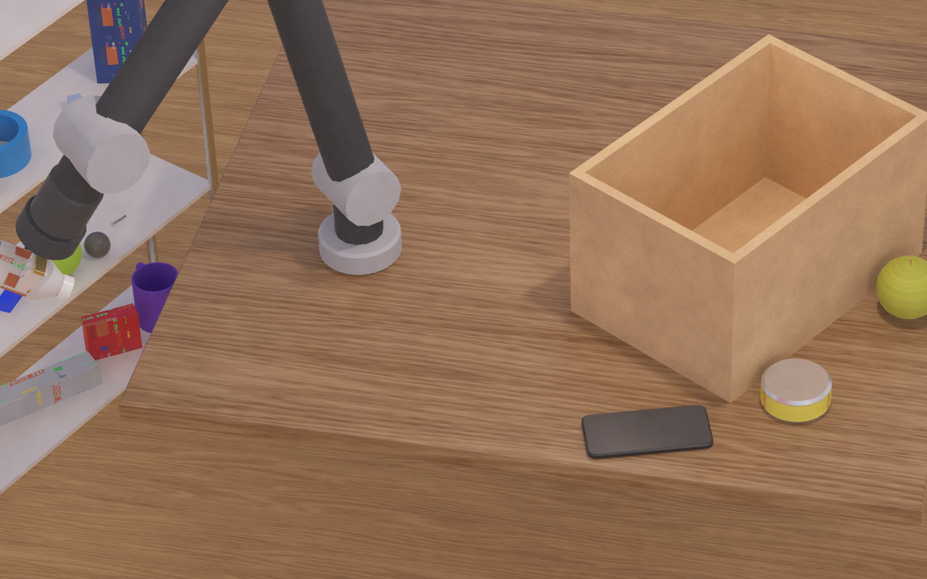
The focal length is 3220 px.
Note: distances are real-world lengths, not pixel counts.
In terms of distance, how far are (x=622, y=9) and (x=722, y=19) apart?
17.9 cm

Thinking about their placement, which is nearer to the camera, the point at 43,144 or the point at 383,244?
the point at 383,244

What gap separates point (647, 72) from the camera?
14.502 feet

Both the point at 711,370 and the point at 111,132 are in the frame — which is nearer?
the point at 111,132

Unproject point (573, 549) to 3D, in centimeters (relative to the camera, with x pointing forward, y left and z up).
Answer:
(468.5, -16.0, -37.9)

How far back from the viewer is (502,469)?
386.1 centimetres

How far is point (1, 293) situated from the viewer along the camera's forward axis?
15.688 ft

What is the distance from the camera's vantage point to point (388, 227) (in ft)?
13.53

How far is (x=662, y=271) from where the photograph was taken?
3.87m

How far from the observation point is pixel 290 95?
173.44 inches

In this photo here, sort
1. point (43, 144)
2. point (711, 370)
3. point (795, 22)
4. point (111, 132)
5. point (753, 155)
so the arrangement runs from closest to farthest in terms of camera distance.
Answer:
point (111, 132)
point (711, 370)
point (753, 155)
point (43, 144)
point (795, 22)

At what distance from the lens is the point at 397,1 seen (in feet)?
14.98

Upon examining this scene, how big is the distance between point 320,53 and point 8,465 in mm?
1229

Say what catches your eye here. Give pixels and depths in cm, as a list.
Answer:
- bottle [16,267]: 382.8 cm
- phone [647,431]: 385.6 cm

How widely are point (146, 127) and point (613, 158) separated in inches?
67.87

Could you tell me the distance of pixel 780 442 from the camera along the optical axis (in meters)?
3.85

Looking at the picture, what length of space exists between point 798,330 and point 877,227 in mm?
166

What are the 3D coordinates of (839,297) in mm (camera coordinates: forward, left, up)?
(3993, -467, -10)
